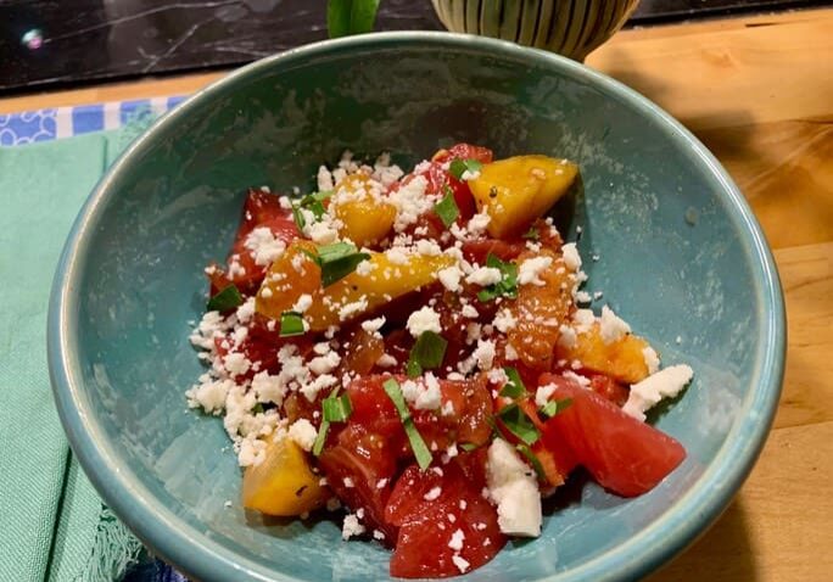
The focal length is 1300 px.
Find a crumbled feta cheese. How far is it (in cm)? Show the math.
Location: (513, 491)
Edges: (496, 438), (529, 536)
Span in pixels = √((529 − 496)² + (536 − 438)²) = 103 px
Physical span ≈ 2.3 cm
Depth = focal length × physical span / span in pixels = 1300 × 2.3 / 103 = 29.0 cm
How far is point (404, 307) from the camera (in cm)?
31.9
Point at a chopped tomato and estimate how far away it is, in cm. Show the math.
Location: (610, 441)
Edges: (541, 379), (665, 476)
Span in pixels = √((665 − 541)² + (476 − 379)²) = 157 px
Physical span ≈ 3.5 cm
Depth = focal length × physical span / span in pixels = 1300 × 3.5 / 157 = 29.0 cm
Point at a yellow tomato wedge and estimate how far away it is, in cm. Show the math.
Location: (342, 290)
Edges: (257, 297), (452, 263)
Span in pixels = √((452 − 257)² + (297 − 263)²) = 198 px
Physical span ≈ 4.8 cm
Depth = focal length × physical span / span in pixels = 1300 × 4.8 / 198 = 31.5 cm
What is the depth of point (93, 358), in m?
0.307
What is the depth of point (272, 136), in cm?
36.6
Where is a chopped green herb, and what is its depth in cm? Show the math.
Location: (408, 424)
Edges: (389, 379), (428, 466)
Span in pixels = √((428 − 389)² + (466 − 379)²) = 95 px
Physical span ≈ 2.2 cm
Depth = focal length × physical span / span in pixels = 1300 × 2.2 / 95 = 30.1 cm
